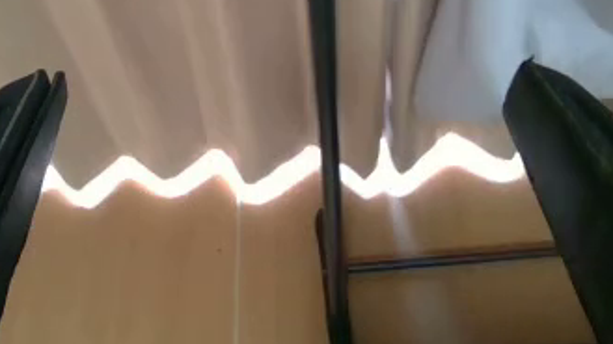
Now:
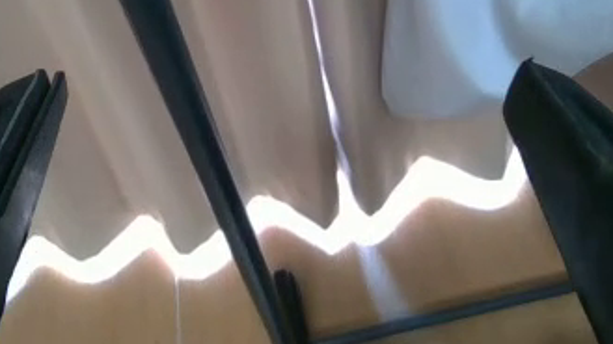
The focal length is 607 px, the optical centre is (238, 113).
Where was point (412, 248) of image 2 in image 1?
[431, 203]
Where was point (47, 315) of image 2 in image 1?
[131, 219]
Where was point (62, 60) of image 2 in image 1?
[200, 33]
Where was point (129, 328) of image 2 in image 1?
[198, 236]
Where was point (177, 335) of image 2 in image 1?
[237, 246]
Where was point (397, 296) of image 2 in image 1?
[415, 239]
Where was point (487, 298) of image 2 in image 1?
[484, 248]
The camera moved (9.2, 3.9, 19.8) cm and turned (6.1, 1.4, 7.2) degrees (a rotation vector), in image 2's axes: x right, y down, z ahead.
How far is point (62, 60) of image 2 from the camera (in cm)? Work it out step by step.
In image 1: (200, 33)
Lens distortion: small
Corrected for the turn = (200, 33) rotated by (-6.1, -1.4, -7.2) degrees = (180, 104)
Shift in x = 180 − 62 = 118 px
Pixels from centre = 180 − 238 = -58 px
Depth = (focal length × move right − pixels from centre × move ahead) ÷ shift = (607 × 9.2 − (-58) × 19.8) ÷ 118 = (5584.4 − (-1148.4)) ÷ 118 = 6732.8 ÷ 118 = 57.1 cm
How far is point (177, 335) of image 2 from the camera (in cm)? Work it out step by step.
In image 1: (237, 246)
Lens distortion: small
Corrected for the turn = (237, 246) rotated by (-6.1, -1.4, -7.2) degrees = (243, 315)
Shift in x = 243 − 177 = 66 px
Pixels from centre = 243 − 238 = 5 px
Depth = (focal length × move right − pixels from centre × move ahead) ÷ shift = (607 × 9.2 − 5 × 19.8) ÷ 66 = (5584.4 − 99) ÷ 66 = 5485.4 ÷ 66 = 83.1 cm
